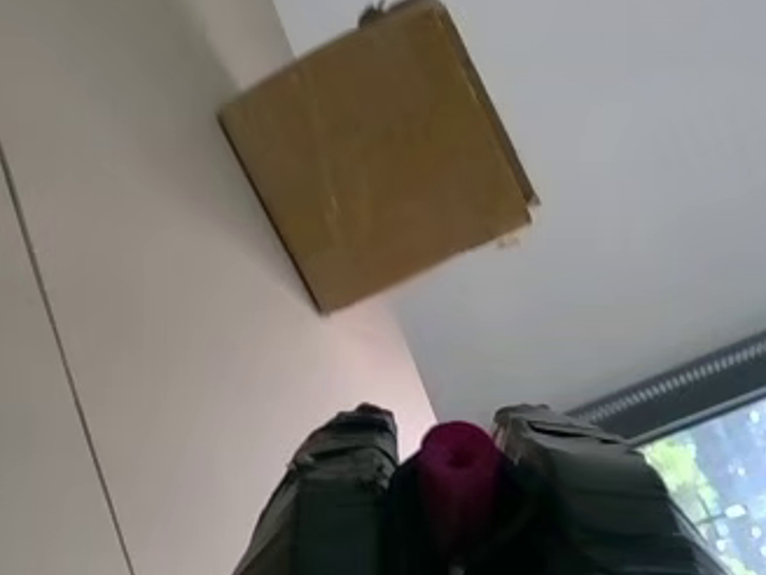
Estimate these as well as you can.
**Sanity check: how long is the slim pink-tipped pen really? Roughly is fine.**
1 centimeter

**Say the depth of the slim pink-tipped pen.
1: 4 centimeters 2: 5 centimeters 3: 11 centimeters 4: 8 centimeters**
4

